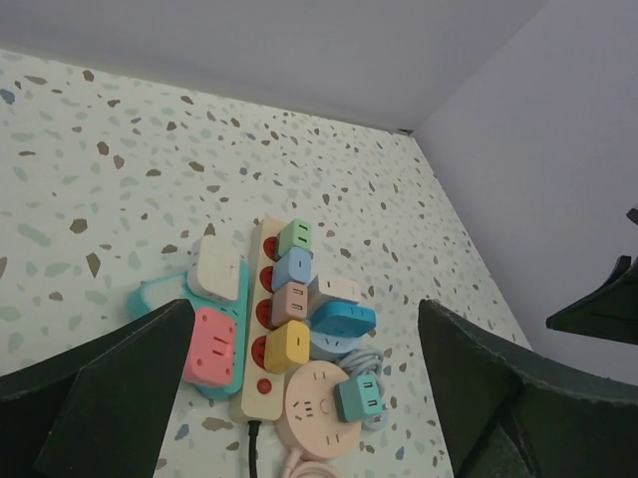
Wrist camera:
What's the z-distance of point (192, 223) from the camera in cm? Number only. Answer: 47.3
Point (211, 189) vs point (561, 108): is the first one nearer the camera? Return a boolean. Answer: true
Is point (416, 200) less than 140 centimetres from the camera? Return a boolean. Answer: true
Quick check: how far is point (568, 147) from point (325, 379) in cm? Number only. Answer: 67.1
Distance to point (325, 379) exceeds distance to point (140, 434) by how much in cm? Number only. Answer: 33.1
